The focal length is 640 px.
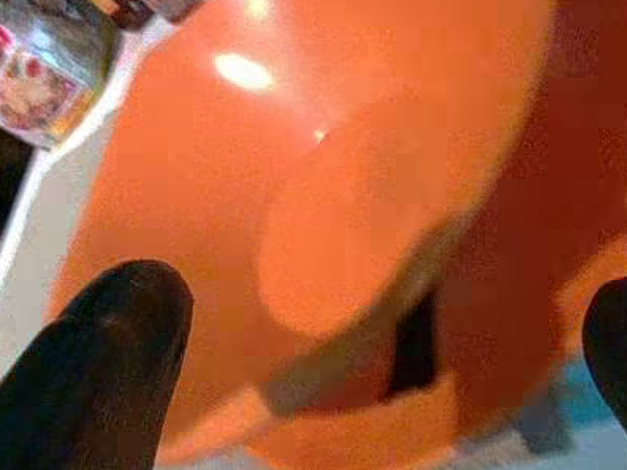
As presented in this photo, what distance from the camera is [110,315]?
8.0 cm

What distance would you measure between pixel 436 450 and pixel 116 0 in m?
0.497

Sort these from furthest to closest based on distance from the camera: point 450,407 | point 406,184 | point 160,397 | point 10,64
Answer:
point 10,64, point 406,184, point 450,407, point 160,397

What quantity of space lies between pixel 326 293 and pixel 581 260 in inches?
3.45

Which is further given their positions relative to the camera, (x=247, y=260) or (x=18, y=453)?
(x=247, y=260)

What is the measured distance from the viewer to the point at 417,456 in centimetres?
13.3

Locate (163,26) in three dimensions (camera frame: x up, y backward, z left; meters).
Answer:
(0.162, -0.507, 0.116)

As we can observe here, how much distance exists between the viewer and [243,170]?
0.801ft

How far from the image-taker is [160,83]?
0.828 feet

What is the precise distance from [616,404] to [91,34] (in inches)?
22.25

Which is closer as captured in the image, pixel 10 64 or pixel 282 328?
pixel 282 328

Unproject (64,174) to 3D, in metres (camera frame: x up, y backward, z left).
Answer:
(0.047, -0.512, 0.194)

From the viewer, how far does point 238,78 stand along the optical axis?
0.244 m

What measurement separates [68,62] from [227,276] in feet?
1.252

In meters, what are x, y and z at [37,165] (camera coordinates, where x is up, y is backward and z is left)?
(0.063, -0.600, 0.252)

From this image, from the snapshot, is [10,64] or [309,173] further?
[10,64]

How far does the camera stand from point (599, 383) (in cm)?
10.0

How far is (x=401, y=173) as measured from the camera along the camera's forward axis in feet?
0.655

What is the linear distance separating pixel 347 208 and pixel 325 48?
5.8 centimetres

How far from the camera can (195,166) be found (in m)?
0.246

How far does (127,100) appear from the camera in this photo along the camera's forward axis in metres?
0.256

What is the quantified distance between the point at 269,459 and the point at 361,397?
31mm

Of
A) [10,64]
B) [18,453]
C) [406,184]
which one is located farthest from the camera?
[10,64]
